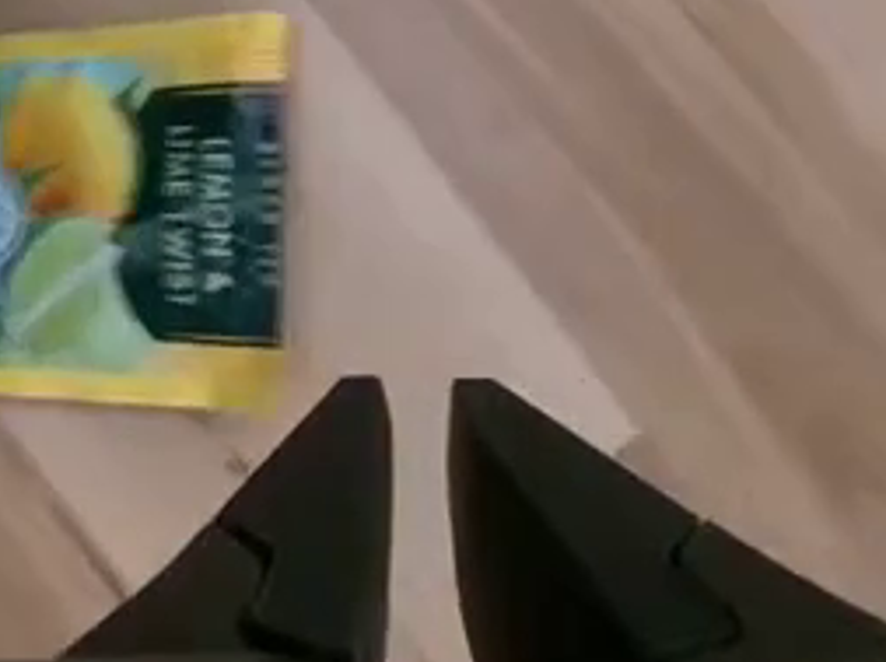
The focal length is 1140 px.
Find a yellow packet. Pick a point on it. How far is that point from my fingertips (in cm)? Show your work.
Where the fingertips would meet: at (433, 419), depth: about 10.9 cm
Yellow packet: at (89, 257), depth: about 19.8 cm
Forward = object depth - fingertip depth = 19.8 - 10.9 = 8.9 cm
Right of the fingertips: about -5.1 cm
Down from the fingertips: about -1.3 cm
Total distance = sqrt(forward^2 + right^2 + down^2) = sqrt(8.9^2 + (-5.1)^2 + (-1.3)^2) = 10.3 cm
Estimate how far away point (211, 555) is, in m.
0.070
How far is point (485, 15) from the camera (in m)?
0.181
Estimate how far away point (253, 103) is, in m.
0.190
